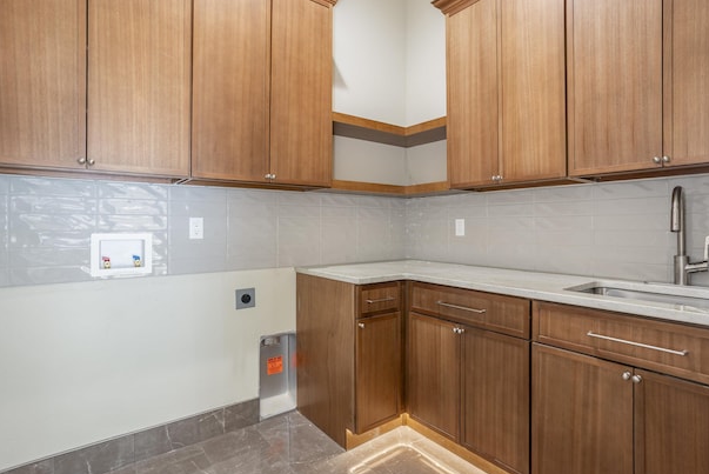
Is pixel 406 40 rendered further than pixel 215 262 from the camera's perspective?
Yes

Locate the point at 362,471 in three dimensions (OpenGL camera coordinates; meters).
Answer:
(0.04, -1.12, -1.82)

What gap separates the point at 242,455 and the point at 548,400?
4.85 ft

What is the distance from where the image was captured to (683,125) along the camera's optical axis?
1.38 meters

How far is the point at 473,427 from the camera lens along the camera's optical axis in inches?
69.1

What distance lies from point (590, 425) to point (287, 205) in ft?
5.97

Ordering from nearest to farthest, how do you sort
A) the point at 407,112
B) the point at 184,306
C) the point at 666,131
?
the point at 666,131 < the point at 184,306 < the point at 407,112

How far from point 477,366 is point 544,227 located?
0.88 metres

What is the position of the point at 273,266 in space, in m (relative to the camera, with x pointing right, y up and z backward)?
(-0.49, -0.18, -2.29)

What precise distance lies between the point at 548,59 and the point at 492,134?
0.41 m

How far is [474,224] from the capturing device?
2.44 metres

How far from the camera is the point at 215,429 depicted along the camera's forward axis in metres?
2.11

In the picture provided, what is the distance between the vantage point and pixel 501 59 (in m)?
1.90

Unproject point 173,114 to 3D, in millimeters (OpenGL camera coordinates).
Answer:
(-822, 555, -1705)

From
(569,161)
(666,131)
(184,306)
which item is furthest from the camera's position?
(184,306)

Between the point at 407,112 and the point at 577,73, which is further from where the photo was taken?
the point at 407,112

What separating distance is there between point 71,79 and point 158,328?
3.90 feet

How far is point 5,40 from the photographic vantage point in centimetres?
137

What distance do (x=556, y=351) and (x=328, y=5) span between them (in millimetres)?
2141

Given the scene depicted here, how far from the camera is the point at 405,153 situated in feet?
9.40

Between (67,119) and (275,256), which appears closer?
(67,119)

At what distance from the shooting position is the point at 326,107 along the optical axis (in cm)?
216

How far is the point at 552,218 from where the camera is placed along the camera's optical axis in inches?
80.9
